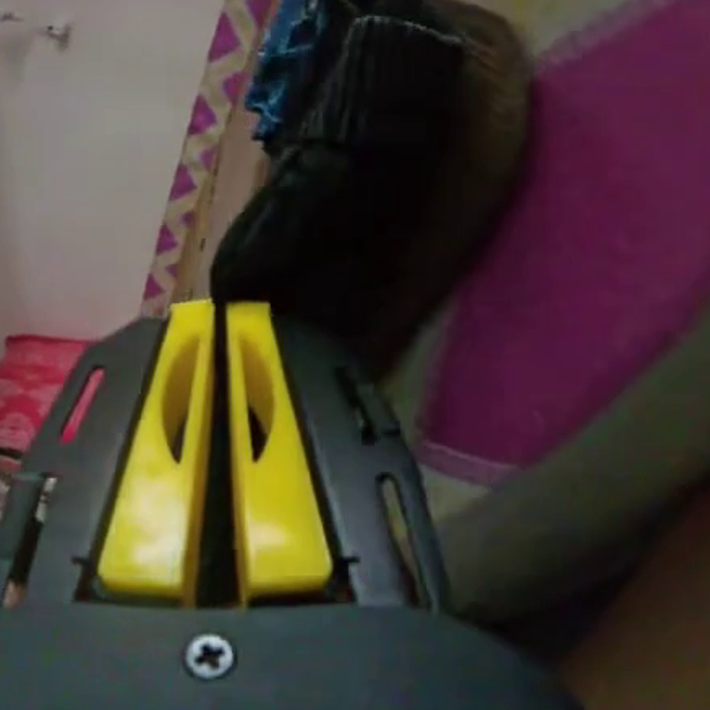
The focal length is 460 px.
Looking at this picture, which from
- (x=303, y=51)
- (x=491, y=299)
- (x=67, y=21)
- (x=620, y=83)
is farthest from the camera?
(x=67, y=21)

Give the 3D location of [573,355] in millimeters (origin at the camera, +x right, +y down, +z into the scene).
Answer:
(79, 1, 162)

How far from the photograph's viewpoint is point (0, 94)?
5.273 ft

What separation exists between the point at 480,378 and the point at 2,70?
2.56 m

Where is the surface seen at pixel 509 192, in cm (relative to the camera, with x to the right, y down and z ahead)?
(7.2, -7.0, 20.0)

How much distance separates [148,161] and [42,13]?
36.21 inches

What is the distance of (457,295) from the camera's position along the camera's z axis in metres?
0.22

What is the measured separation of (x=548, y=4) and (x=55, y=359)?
134.59 inches

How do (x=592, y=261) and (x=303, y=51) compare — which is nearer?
(x=592, y=261)

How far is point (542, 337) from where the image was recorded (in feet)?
0.58

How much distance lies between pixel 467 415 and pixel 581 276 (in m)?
0.07

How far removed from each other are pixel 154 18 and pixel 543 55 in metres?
2.11

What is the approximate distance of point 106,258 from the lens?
2.46 m

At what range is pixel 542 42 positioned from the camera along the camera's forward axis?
7.46 inches

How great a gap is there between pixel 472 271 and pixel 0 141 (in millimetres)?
2681

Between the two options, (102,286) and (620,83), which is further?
(102,286)

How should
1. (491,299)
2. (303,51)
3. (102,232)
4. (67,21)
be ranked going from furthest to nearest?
1. (102,232)
2. (67,21)
3. (303,51)
4. (491,299)

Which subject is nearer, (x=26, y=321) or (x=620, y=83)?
(x=620, y=83)

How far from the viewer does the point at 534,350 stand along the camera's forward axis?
17.8 centimetres

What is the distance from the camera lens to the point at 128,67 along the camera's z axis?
5.542ft

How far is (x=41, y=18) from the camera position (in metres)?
1.41

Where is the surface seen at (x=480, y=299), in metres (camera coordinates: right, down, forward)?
(0.057, -0.024, 0.209)

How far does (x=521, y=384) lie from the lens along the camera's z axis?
18.0 cm
